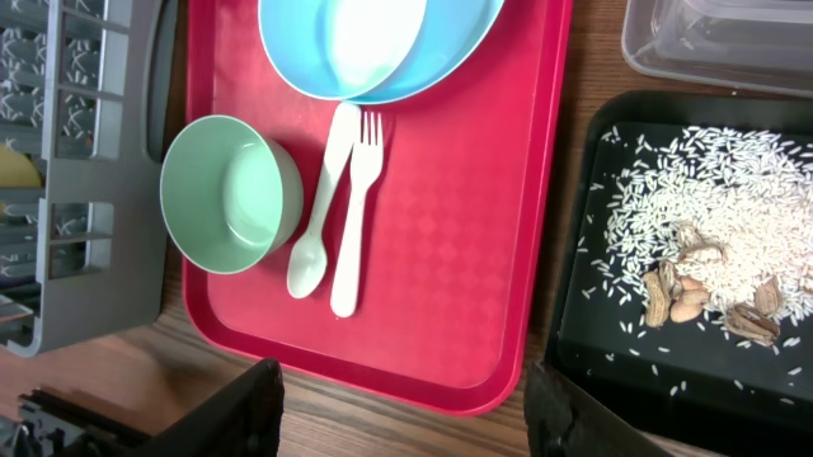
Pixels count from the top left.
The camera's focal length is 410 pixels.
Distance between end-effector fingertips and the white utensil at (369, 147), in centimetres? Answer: 23.2 cm
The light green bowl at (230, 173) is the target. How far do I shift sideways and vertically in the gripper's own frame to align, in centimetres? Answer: left by 15.1 cm, down by 3.4 cm
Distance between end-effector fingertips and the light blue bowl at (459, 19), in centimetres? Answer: 25.0 cm
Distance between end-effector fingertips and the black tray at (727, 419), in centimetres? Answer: 25.9 cm
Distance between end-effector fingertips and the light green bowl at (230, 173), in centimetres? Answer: 31.2 cm
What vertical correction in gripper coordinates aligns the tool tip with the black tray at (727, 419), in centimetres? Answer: down by 13.6 cm
